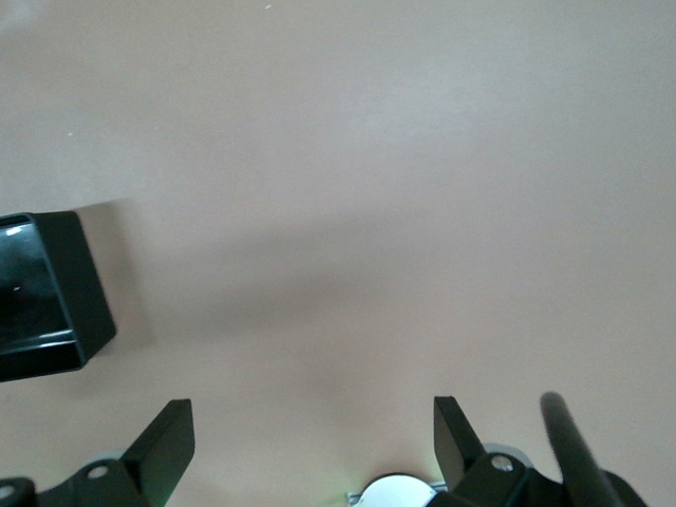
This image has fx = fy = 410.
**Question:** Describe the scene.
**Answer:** A mostly bare, pale greyish-beige surface fills the view, with soft shadows and light reflections on it. A dark, open box-like container is partly visible at the left edge. Black gripper parts reach in from the bottom, with a round white object between them.

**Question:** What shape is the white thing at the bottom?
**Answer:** Round, partly cut off

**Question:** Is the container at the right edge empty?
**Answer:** The container is at the left edge, not the right, and its visible interior looks mostly empty.

**Question:** Looking at this photo, what's the depth of point x=522, y=456 in centimetres? Round it.
**Answer:** 71 cm, roughly.

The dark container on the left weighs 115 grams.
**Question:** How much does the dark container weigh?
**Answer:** 115 grams

**Question:** what depth is the box located at x=42, y=301 at
(Unit: centimetres) Round it.
**Answer:** 66 cm, roughly.

